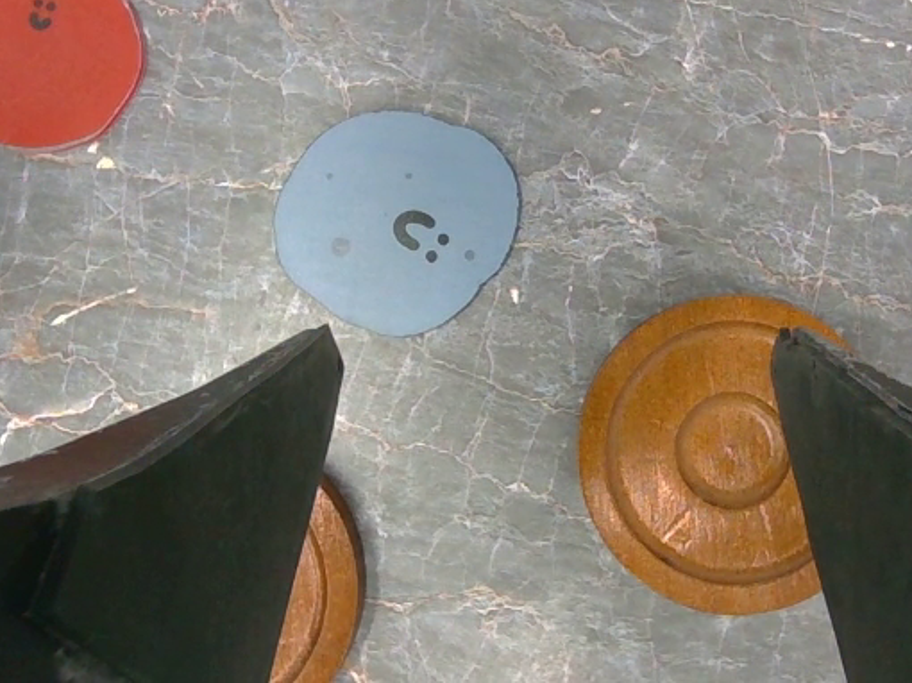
Measure the width of the blue coaster seen at (x=399, y=195) from the image. In centimeters, please. Approx. 8.2 centimetres
How far away from the viewer does the blue coaster seen at (x=399, y=195) sit? In centimeters, please. Approx. 28.5 centimetres
need distance the red coaster seen at (x=31, y=34) to the amber coaster seen at (x=326, y=603)
In centimeters, please. Approx. 23.9 centimetres
How far does the red coaster seen at (x=31, y=34) lie from the point of view of this shot? In centimeters, please. Approx. 29.3 centimetres
